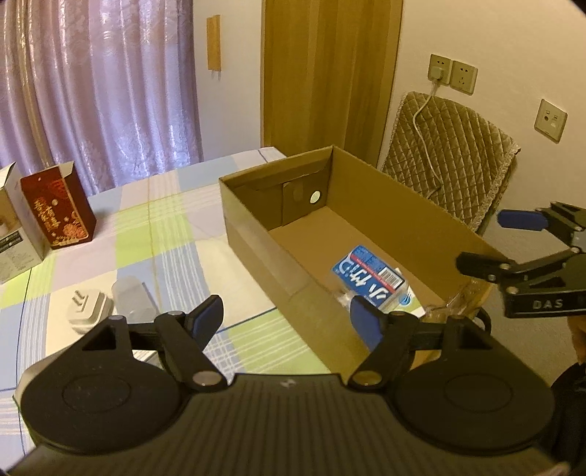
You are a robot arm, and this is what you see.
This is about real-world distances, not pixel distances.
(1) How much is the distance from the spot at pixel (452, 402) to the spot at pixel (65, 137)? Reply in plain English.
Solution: Close to 158.8 centimeters.
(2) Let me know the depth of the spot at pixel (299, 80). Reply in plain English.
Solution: Depth: 65.0 centimeters.
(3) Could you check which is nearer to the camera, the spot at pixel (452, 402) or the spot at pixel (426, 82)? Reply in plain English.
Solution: I'd say the spot at pixel (452, 402).
